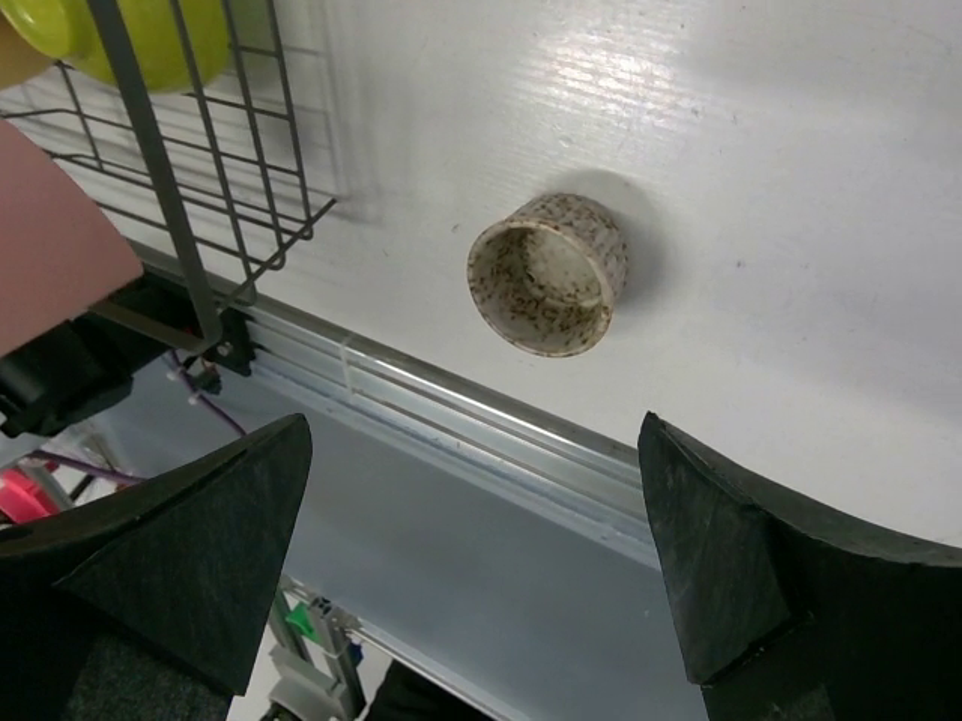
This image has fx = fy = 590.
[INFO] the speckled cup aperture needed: 3.0 inches.
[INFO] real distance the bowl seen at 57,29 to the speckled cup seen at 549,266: 9.7 inches.
